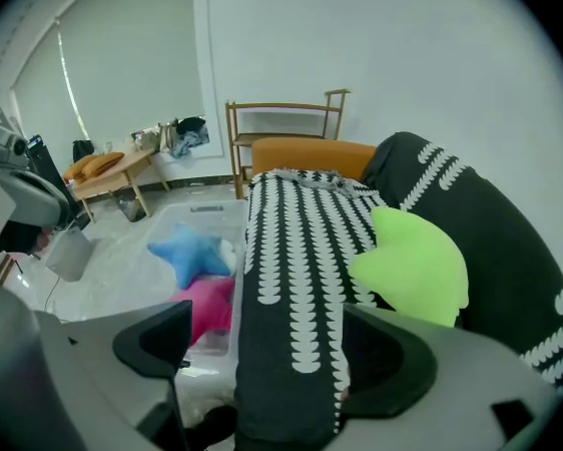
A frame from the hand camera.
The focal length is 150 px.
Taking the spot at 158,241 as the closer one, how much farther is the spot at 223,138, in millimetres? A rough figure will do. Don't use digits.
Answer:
Five hundred sixty millimetres.
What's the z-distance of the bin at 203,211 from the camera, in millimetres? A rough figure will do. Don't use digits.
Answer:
Seven hundred five millimetres.
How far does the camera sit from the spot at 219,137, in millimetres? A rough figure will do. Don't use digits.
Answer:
One thousand one hundred two millimetres.
